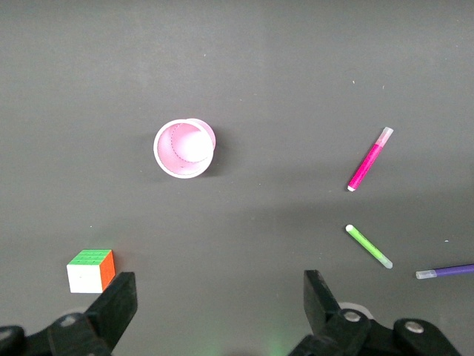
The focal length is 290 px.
Question: How wide is the small colour cube @ (x=90, y=271) where the fingers would close on it (cm)?
Answer: 9.0 cm

Question: How far into the scene is the pink cup @ (x=185, y=148), counting from the camera (cm)?
Answer: 52.9 cm

Question: If I'm looking through this camera, how far away is the small colour cube @ (x=90, y=271) (cm)?
Answer: 53.4 cm

